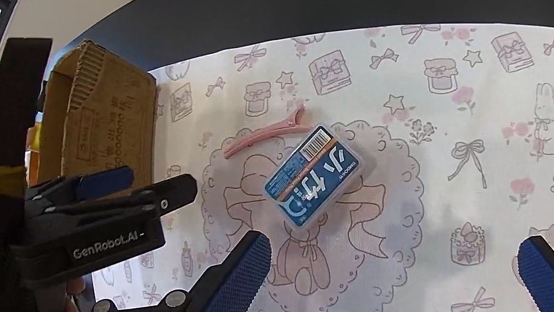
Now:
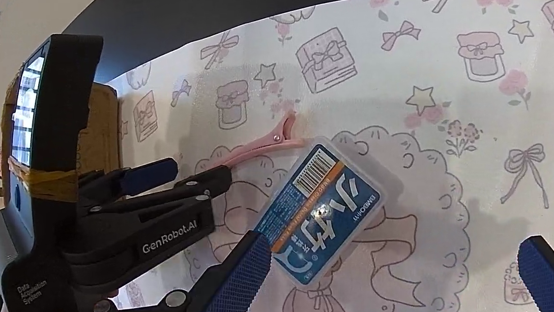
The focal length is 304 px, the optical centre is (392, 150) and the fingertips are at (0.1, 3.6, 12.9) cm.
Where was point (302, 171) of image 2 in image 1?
[307, 143]
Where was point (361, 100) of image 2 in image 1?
[352, 102]
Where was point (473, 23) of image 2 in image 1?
[437, 52]
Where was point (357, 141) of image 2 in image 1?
[347, 130]
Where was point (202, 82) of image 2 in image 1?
[234, 80]
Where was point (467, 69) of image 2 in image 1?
[429, 84]
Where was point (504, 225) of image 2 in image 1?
[450, 197]
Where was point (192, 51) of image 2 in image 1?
[227, 56]
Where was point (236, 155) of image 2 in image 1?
[257, 135]
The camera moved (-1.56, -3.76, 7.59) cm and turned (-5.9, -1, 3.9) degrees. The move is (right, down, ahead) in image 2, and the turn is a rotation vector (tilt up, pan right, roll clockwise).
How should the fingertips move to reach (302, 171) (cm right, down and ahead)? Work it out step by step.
Match in image 1: (307, 143)
Lens distortion: small
With the camera's turn undone = (307, 143) rotated by (5.9, 1, -3.9) degrees = (311, 117)
Disparity in y = 117 − 171 = -54 px
Pixels from centre = 117 − 150 = -33 px
Depth = (focal length × move down − pixels from centre × move ahead) ÷ disparity = (304 × (-3.76) − (-33) × 7.59) ÷ (-54) = (-1143.04 − (-250.47)) ÷ (-54) = -892.57 ÷ (-54) = 16.5 cm
Right of the camera ≈ -5.1 cm
Down from the camera ≈ 1.2 cm
From the fingertips = (right, down, depth) − fingertips = (-5.1, 1.2, 16.5) − (0.1, 3.6, 12.9) = (-5.2, -2.4, 3.6) cm
Between the fingers? no
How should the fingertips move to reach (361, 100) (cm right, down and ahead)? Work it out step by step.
Match in image 1: (352, 102)
Lens distortion: small
With the camera's turn undone = (352, 102) rotated by (5.9, 1, -3.9) degrees = (352, 72)
Disparity in y = 72 − 100 = -28 px
Pixels from centre = 72 − 150 = -78 px
Depth = (focal length × move down − pixels from centre × move ahead) ÷ disparity = (304 × (-3.76) − (-78) × 7.59) ÷ (-28) = (-1143.04 − (-592.02)) ÷ (-28) = -551.02 ÷ (-28) = 19.7 cm
Right of the camera = (x − centre x) × depth ÷ focal length = (361 − 392) × 19.7 ÷ 304 = -2.0 cm
Down from the camera = (y − centre y) × depth ÷ focal length = (100 − 150) × 19.7 ÷ 304 = -3.2 cm
From the fingertips = (right, down, depth) − fingertips = (-2.0, -3.2, 19.7) − (0.1, 3.6, 12.9) = (-2.1, -6.8, 6.8) cm
Between the fingers? no
